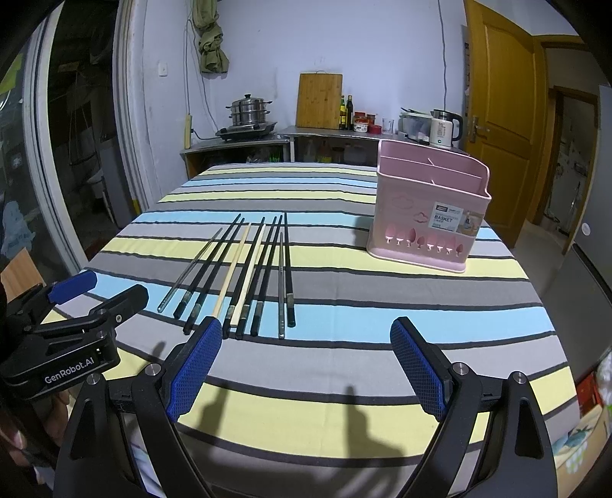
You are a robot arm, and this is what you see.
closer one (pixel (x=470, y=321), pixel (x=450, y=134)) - pixel (x=470, y=321)
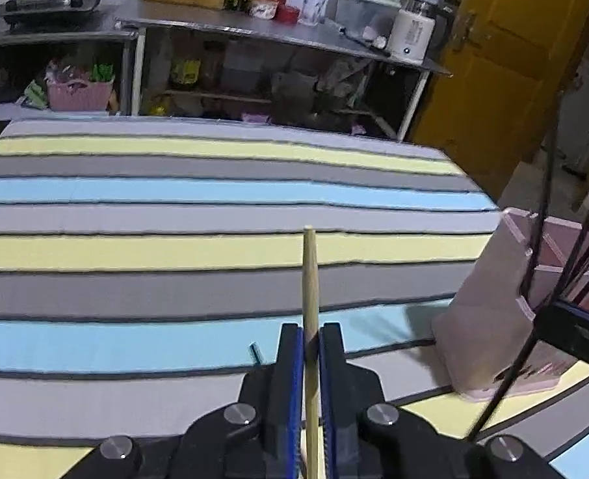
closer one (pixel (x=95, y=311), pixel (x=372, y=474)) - pixel (x=372, y=474)
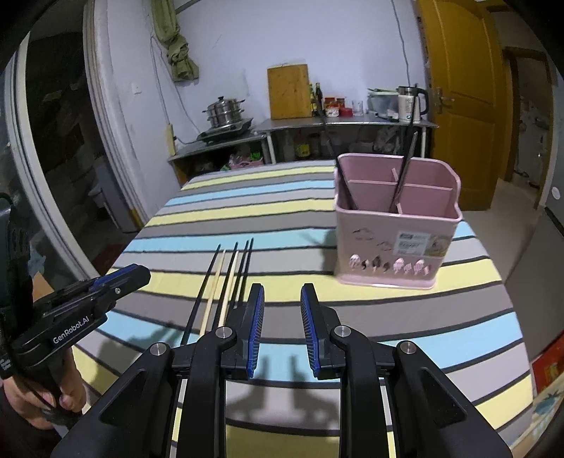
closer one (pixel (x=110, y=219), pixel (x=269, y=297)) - pixel (x=269, y=297)
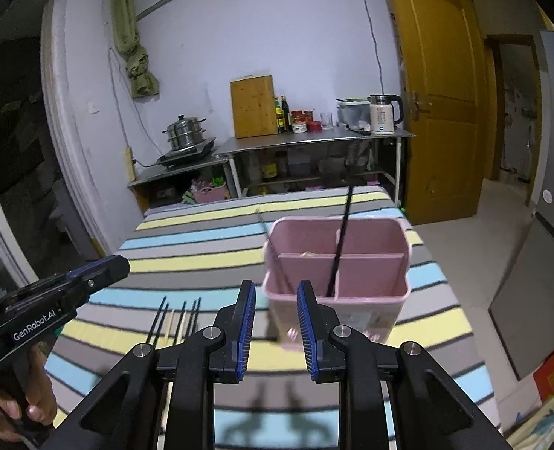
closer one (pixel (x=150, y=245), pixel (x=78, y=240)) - pixel (x=150, y=245)
